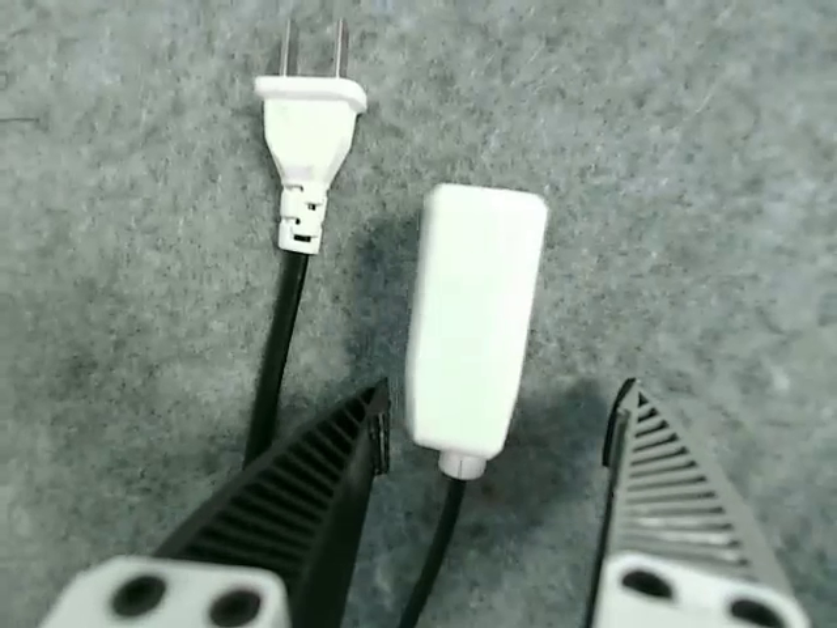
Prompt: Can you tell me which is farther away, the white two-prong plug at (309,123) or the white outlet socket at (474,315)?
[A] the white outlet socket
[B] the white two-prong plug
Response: B

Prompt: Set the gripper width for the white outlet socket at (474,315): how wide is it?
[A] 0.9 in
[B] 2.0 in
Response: A

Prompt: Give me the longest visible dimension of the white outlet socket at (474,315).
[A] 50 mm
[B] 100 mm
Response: A

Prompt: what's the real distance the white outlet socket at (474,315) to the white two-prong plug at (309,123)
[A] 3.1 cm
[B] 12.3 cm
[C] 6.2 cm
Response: C

